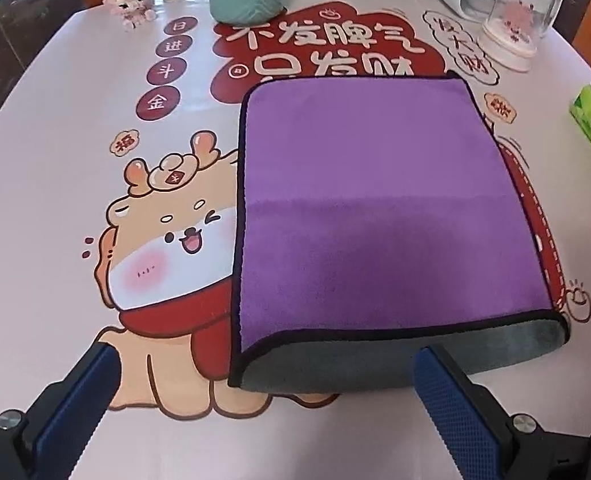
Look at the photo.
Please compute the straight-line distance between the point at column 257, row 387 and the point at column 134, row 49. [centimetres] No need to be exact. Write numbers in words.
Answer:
Fifty centimetres
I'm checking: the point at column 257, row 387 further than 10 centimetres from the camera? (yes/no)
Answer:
Yes
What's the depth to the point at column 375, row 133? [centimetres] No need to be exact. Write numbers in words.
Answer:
Thirty-five centimetres
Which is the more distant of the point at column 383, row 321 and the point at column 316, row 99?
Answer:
The point at column 316, row 99
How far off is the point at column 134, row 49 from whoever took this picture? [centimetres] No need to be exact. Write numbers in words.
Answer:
Forty-four centimetres
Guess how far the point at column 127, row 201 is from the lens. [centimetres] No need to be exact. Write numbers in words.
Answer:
Thirty-one centimetres
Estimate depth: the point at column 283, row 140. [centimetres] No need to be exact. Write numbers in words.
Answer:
Thirty-four centimetres
